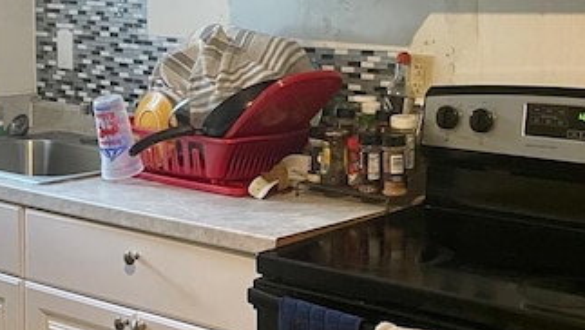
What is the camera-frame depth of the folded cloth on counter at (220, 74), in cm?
273.2
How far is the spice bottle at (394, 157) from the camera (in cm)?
251.6
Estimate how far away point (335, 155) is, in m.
2.621
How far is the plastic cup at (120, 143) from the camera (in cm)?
278.9
